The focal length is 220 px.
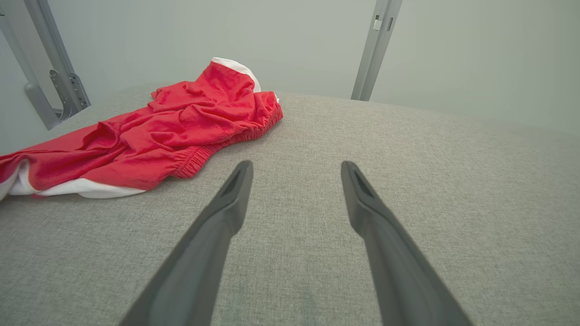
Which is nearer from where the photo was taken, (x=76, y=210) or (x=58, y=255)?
(x=58, y=255)

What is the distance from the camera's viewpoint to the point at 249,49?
26.79 inches

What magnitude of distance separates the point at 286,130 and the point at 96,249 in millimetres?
230

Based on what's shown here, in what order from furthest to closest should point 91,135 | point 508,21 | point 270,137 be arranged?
1. point 508,21
2. point 270,137
3. point 91,135

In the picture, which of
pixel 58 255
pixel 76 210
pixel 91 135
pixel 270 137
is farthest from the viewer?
pixel 270 137

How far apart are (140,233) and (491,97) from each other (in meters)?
1.03

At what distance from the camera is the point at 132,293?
147mm

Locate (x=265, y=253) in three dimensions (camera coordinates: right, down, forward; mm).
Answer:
(-19, 78, 174)

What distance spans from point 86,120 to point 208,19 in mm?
481

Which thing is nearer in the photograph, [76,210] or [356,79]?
[76,210]

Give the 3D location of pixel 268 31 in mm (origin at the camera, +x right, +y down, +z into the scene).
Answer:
(-62, -368, 648)

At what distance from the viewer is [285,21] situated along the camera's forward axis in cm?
63.2

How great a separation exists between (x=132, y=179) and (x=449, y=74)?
88.5 cm

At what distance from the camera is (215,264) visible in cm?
6.9

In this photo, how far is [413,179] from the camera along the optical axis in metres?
0.25

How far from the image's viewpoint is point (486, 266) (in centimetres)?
18.0

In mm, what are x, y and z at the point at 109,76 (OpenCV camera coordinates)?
(-630, -276, 747)

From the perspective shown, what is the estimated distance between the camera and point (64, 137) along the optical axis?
0.21m

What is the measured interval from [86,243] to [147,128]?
0.386 feet

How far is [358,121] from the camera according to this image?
35.1cm

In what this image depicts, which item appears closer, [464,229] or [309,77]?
[464,229]

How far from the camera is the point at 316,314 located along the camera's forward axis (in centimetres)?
14.9

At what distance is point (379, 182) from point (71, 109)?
3.375 ft
